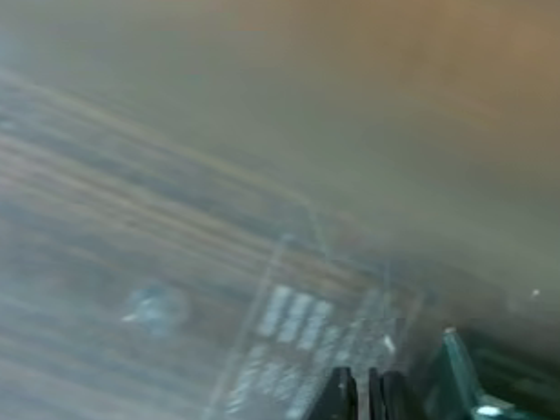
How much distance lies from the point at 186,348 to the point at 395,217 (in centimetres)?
5.0

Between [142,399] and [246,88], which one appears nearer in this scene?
[246,88]

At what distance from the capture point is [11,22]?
109mm

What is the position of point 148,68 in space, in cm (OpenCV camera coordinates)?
(-2.3, -2.5, 10.9)

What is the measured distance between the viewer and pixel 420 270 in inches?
4.50

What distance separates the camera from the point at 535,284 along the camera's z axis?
0.11 m

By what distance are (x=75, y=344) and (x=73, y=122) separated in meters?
0.04

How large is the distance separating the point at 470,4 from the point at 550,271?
0.06 meters

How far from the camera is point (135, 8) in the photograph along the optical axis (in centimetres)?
10.6

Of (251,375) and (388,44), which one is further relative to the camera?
(251,375)

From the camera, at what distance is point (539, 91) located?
10.2cm

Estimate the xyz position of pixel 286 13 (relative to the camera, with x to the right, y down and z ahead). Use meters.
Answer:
(0.001, -0.035, 0.103)

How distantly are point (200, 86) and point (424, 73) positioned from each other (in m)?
0.04

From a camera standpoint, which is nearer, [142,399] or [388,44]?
[388,44]

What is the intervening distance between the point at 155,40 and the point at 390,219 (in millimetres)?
53

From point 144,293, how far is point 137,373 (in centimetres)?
1.8

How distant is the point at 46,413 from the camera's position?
13.3 cm

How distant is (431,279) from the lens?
115mm

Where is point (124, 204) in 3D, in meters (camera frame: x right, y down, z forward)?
(-0.028, -0.001, 0.117)

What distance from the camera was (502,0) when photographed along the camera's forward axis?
98 mm

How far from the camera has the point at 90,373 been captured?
0.422ft
